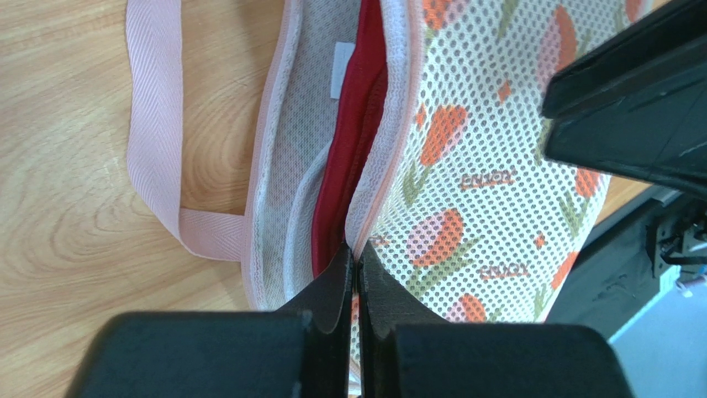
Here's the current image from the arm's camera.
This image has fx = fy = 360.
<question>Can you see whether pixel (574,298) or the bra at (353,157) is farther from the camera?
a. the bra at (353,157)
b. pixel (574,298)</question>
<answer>b. pixel (574,298)</answer>
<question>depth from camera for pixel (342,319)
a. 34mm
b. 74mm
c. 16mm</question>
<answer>b. 74mm</answer>
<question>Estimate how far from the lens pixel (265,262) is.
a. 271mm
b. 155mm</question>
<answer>b. 155mm</answer>
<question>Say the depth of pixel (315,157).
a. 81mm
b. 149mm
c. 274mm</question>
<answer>b. 149mm</answer>
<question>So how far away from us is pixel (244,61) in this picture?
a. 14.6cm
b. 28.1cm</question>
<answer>a. 14.6cm</answer>
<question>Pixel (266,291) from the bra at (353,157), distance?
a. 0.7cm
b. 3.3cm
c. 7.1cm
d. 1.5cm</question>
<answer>c. 7.1cm</answer>
